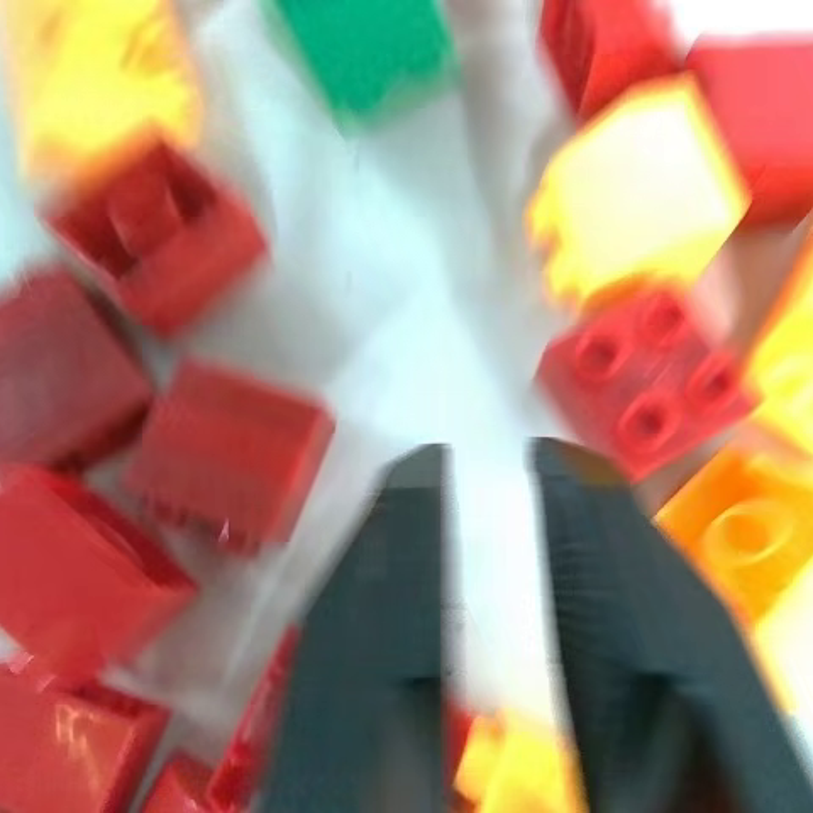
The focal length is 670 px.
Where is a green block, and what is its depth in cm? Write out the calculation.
Pixel: (361, 49)
Edges: (304, 58), (451, 58)
Size in pixels = 451 - 304 = 147 px
Actual size ~ 3.2 cm
Depth = focal length * actual size / size in pixels = 670 * 3.2 / 147 = 14.6 cm
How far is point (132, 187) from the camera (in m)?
0.135
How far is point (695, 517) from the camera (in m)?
0.125
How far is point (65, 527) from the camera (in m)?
0.114
